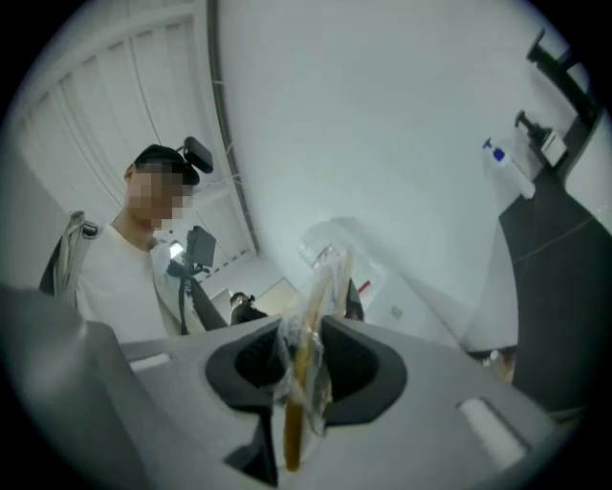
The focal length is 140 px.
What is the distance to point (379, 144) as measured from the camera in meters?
0.410

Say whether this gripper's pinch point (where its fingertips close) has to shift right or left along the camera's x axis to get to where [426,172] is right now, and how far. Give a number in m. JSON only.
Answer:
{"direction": "right", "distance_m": 0.382}

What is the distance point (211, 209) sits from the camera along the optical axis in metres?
1.731

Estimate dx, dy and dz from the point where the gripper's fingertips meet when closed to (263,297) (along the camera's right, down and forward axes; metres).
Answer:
(-0.839, 1.005, 2.519)

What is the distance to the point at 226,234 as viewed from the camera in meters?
2.281

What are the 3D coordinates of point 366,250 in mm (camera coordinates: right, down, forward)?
(317, 40, 729)

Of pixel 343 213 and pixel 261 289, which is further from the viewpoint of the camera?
pixel 261 289

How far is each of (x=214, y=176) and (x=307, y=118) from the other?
1.394 metres

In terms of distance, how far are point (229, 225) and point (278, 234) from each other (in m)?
1.103

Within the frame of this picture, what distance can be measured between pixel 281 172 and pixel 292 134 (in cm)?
30.3

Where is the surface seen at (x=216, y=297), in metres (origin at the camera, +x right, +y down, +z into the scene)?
(-2.079, 1.253, 2.870)

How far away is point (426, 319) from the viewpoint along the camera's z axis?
20.00 inches

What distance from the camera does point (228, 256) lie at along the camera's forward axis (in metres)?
2.739

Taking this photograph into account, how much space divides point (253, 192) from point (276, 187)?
59.9cm

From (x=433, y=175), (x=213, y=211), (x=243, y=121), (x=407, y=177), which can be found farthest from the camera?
(x=213, y=211)

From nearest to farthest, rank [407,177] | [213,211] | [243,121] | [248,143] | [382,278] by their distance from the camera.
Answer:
1. [407,177]
2. [382,278]
3. [243,121]
4. [248,143]
5. [213,211]

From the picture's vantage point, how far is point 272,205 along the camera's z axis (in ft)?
4.437

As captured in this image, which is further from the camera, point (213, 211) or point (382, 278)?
point (213, 211)

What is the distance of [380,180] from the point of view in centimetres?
48.6

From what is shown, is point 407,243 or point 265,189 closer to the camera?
point 407,243

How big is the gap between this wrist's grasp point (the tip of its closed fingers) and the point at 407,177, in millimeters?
530

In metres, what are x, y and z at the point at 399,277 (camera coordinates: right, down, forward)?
(0.442, 0.165, 0.612)

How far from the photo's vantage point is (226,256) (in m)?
2.713

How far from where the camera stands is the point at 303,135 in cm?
62.1

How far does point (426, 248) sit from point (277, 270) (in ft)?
8.642

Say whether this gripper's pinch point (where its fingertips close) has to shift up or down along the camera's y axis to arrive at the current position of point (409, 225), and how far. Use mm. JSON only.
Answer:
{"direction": "up", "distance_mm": 119}

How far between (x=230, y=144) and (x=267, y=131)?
756 millimetres
